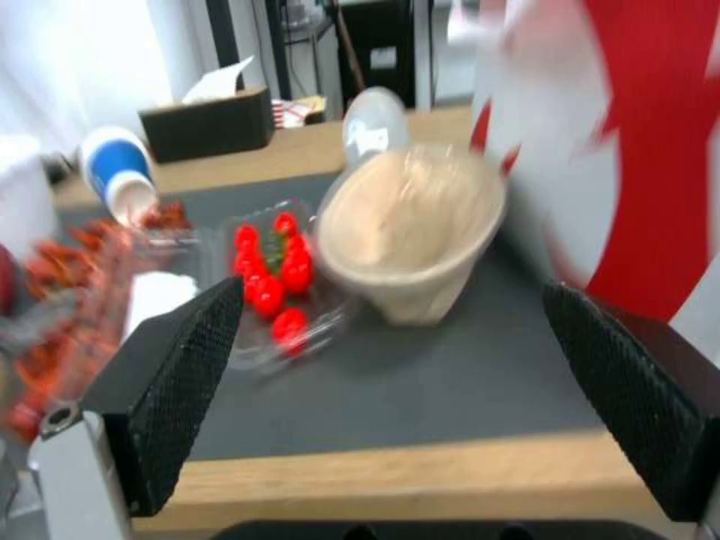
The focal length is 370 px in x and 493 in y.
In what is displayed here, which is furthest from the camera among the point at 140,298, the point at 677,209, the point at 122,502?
the point at 140,298

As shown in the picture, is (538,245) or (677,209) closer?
(677,209)

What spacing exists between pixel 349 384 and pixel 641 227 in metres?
0.21

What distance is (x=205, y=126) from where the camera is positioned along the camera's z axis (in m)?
0.70

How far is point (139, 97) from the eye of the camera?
2.440 ft

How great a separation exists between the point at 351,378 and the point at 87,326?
0.22 m

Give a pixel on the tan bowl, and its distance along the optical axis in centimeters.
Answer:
(413,232), 36.0 centimeters

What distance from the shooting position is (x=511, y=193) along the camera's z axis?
1.067ft

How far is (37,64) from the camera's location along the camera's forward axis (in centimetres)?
77.1

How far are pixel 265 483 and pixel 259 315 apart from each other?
127mm

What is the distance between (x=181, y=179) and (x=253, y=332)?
435 millimetres

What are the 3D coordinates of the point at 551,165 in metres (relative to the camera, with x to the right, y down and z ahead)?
(0.145, -0.061, 0.274)

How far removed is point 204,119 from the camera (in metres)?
0.70

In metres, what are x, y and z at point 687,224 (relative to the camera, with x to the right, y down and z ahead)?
(0.178, -0.019, 0.196)

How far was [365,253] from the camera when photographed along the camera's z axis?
1.112ft

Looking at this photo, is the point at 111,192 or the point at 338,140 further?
the point at 338,140

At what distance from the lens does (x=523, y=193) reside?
0.31 meters

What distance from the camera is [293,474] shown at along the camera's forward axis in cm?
23.7
